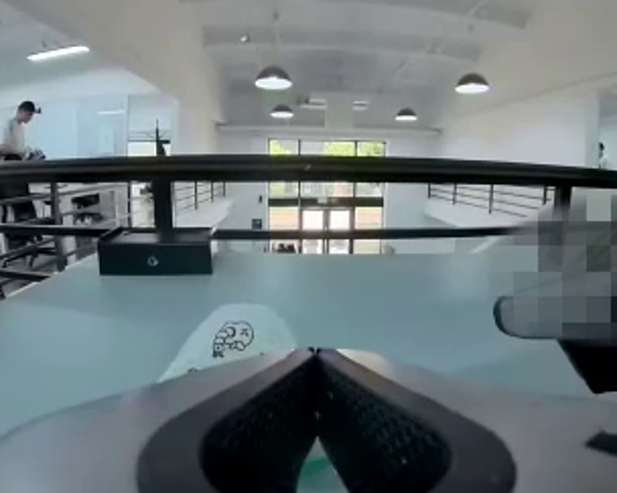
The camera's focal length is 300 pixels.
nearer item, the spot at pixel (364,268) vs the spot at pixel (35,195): the spot at pixel (364,268)
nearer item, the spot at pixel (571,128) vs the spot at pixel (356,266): the spot at pixel (356,266)
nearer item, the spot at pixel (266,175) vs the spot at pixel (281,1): the spot at pixel (266,175)
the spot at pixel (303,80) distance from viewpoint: 5.50 m
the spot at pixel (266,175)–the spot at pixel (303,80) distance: 5.57 m
